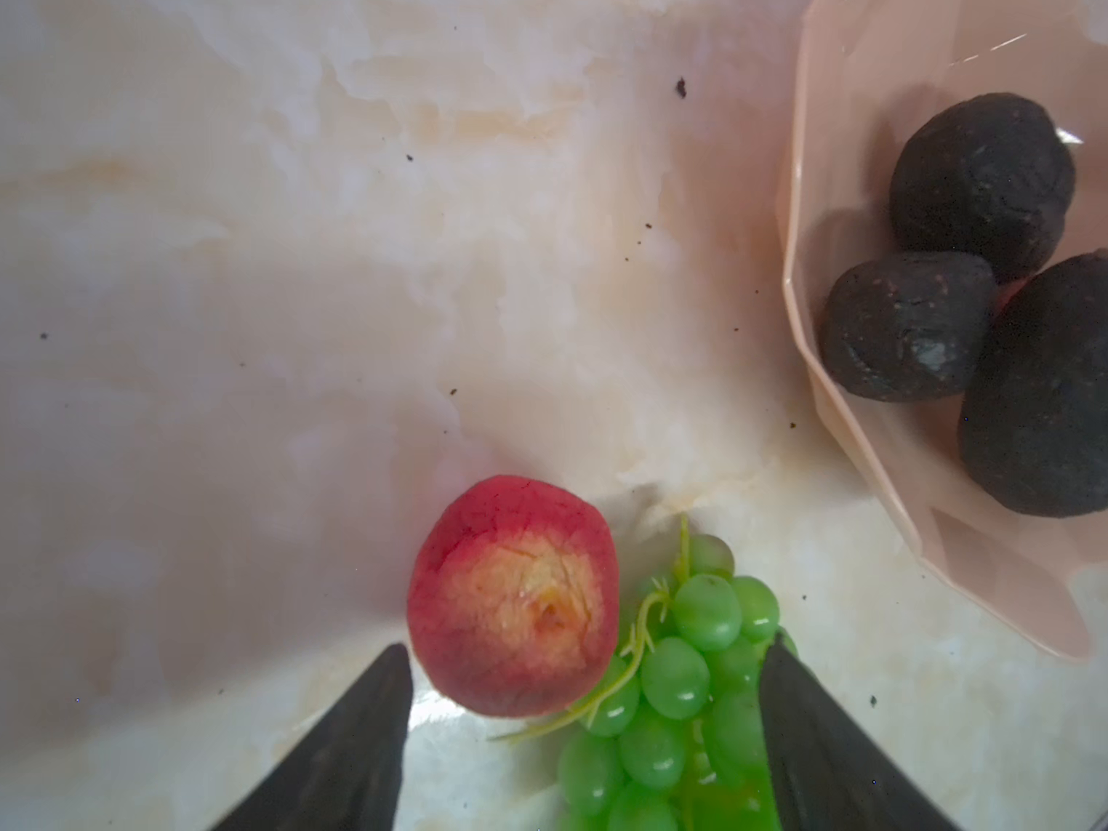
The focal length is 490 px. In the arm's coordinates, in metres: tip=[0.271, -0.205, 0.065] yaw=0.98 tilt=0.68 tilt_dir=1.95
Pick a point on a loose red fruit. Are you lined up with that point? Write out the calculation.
Loose red fruit: pixel (513, 597)
Where the gripper would land if lowered straight down: (557, 651)
Gap right in the image ≈ -0.009 m
Gap up in the image ≈ 0.012 m
Image right, in the arm's axes = (cos(yaw), sin(yaw)) = (cos(0.98), sin(0.98)) = (0.557, 0.830)
Image up, in the arm's axes = (-sin(yaw), cos(yaw)) = (-0.830, 0.557)
Move = gap right * image right + gap up * image up = -0.009 * (0.557, 0.830) + 0.012 * (-0.830, 0.557) = (-0.015, -0.001) m
New position = tip + move = (0.271, -0.205) + (-0.015, -0.001) = (0.256, -0.206) m
Distance to move = sqrt((-0.015)^2 + (-0.001)^2) = 0.015 m
Lined up (within 0.02 m)? 0.015 < 0.02, so yes
